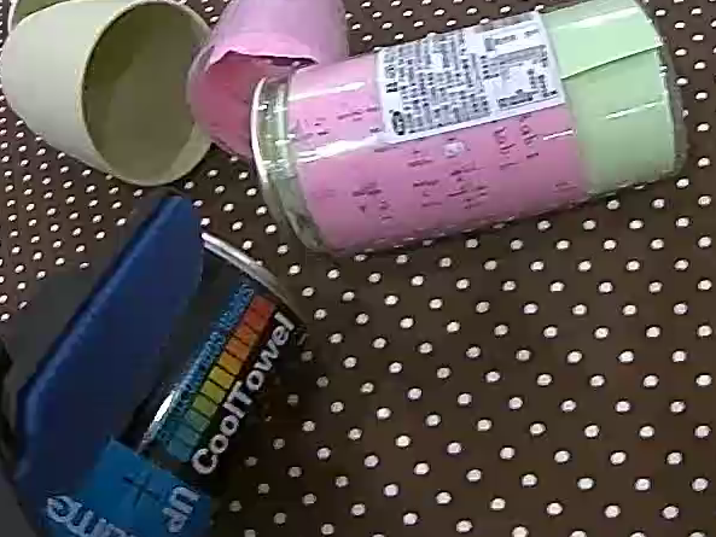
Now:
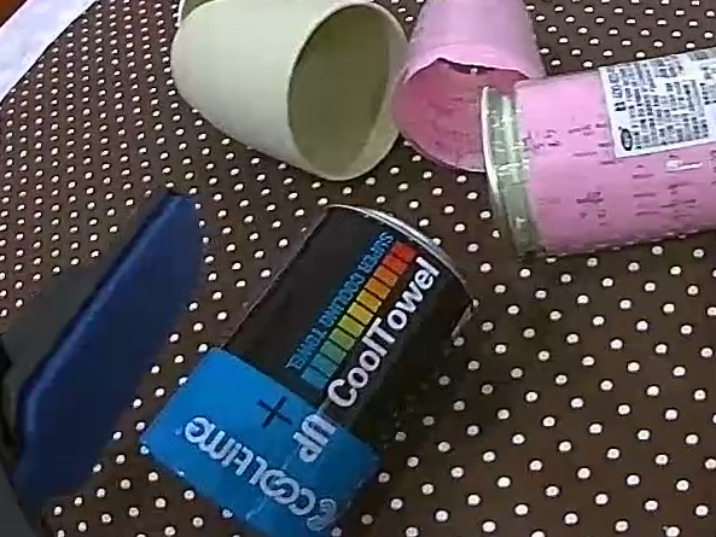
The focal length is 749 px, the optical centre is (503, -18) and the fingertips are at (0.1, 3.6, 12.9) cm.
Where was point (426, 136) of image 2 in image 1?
[235, 134]
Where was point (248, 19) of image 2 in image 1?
[58, 27]
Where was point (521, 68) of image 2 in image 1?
[312, 54]
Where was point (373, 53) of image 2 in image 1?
[182, 53]
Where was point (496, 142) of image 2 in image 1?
[267, 135]
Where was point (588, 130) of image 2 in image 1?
[358, 116]
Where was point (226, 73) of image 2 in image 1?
[40, 82]
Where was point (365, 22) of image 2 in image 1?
[169, 20]
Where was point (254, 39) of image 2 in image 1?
[59, 45]
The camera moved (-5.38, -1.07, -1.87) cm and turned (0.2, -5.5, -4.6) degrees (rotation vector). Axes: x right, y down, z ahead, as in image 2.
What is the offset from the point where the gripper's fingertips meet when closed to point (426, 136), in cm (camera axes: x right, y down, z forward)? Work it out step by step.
In image 1: (235, 134)
Lens distortion: too large to triangulate
Depth ≈ 31.3 cm
Right of the camera ≈ -3.3 cm
Down from the camera ≈ 6.6 cm
Offset = (right, down, depth) - fingertips = (-3.3, 6.6, 31.3) - (0.1, 3.6, 12.9) = (-3.4, 3.0, 18.4) cm
Between the fingers? no
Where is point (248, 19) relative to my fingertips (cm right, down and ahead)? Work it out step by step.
In image 1: (58, 27)
Lens distortion: too large to triangulate
Depth ≈ 31.2 cm
Right of the camera ≈ -11.1 cm
Down from the camera ≈ 1.6 cm
Offset = (right, down, depth) - fingertips = (-11.1, 1.6, 31.2) - (0.1, 3.6, 12.9) = (-11.2, -2.0, 18.3) cm
Between the fingers? no
